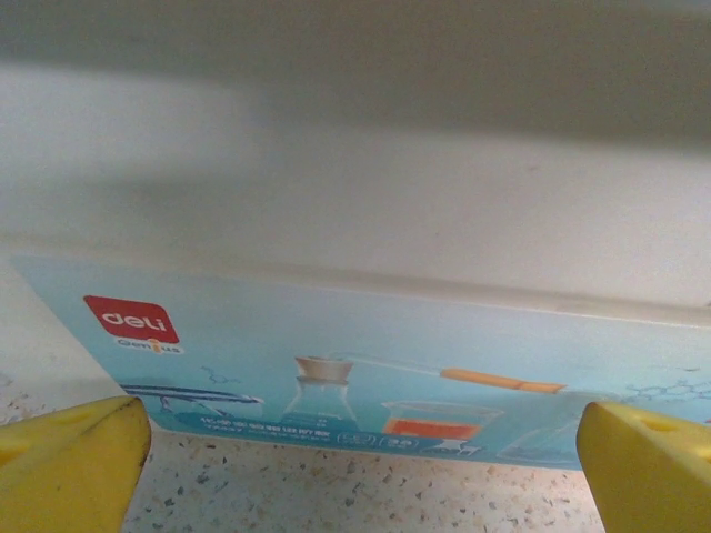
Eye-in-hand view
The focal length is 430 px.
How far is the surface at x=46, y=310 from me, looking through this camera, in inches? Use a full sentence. The distance between the camera and the surface at x=46, y=310 comes out to 3.3 inches.
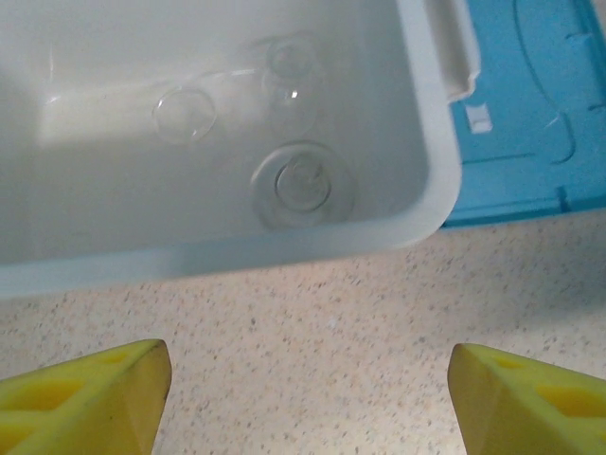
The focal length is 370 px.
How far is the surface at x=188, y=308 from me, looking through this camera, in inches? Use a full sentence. The distance between the camera and the surface at x=188, y=308 comes out to 12.0 inches.
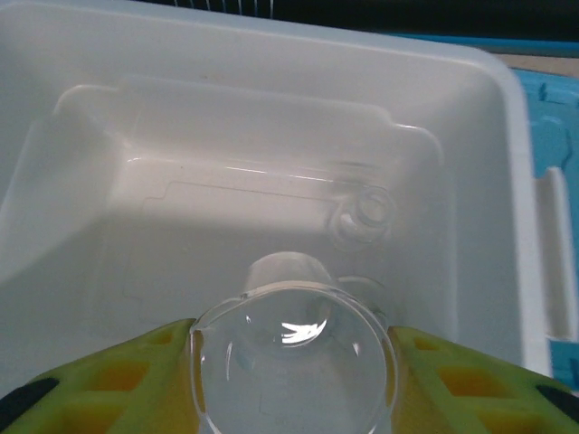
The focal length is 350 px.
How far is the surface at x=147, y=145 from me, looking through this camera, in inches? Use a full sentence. The distance between the camera and the surface at x=147, y=145 comes out to 13.4 inches.
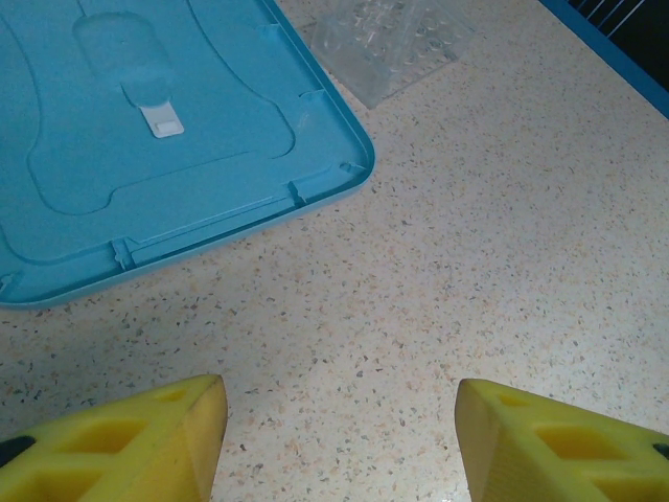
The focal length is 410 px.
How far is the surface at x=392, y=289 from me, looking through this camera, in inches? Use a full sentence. The distance between the camera and the surface at x=392, y=289 comes out to 10.1 inches.
